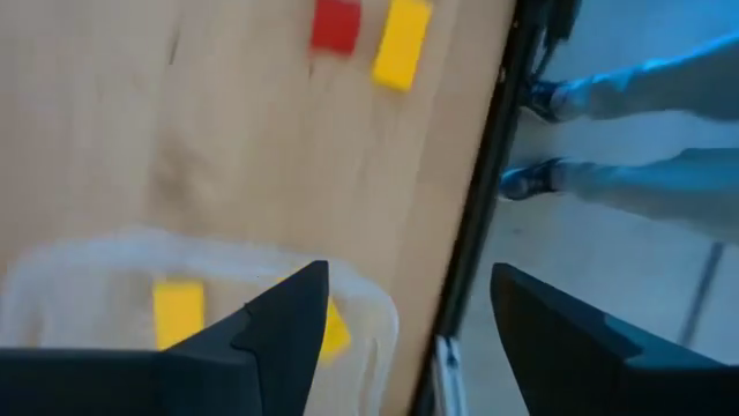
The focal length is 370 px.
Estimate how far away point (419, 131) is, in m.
0.316
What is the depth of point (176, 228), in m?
0.265
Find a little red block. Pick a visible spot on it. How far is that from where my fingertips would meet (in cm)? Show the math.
Where the fingertips would meet: at (407, 276), depth ~ 11.0 cm
Little red block: at (337, 23), depth ~ 27.4 cm
Ahead = object depth - fingertip depth = 27.4 - 11.0 = 16.4 cm
Right of the fingertips ~ -3.6 cm
Down from the fingertips ~ -15.7 cm
Total distance = sqrt(ahead**2 + right**2 + down**2) = sqrt(16.4**2 + (-3.6)**2 + (-15.7)**2) = 23.0 cm
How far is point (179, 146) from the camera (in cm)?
25.8
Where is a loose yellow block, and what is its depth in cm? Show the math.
Pixel: (401, 46)
Opposite edges: (382, 38), (422, 49)
Span in the image = sqrt((422 - 382)**2 + (49 - 38)**2) = 41 px
Actual span ~ 3.4 cm
Distance from the camera = focal length * actual span / span in the image = 370 * 3.4 / 41 = 30.7 cm
